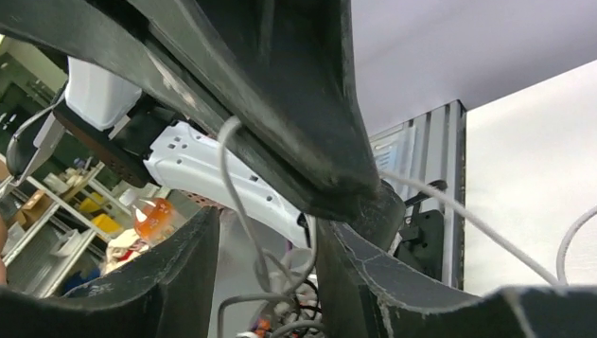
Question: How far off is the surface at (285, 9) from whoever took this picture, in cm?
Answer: ~12.4 centimetres.

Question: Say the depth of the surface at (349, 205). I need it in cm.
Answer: ~8.6 centimetres.

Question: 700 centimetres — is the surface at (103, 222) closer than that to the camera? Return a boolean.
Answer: True

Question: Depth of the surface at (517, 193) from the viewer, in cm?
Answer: ~43.1 centimetres.

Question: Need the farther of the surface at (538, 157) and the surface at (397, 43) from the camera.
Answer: The surface at (397, 43).

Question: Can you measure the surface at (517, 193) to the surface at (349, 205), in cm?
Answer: ~40.5 centimetres.

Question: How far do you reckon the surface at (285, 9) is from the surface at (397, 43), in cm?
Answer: ~49.8 centimetres.

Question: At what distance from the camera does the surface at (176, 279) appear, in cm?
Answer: ~7.9 centimetres.

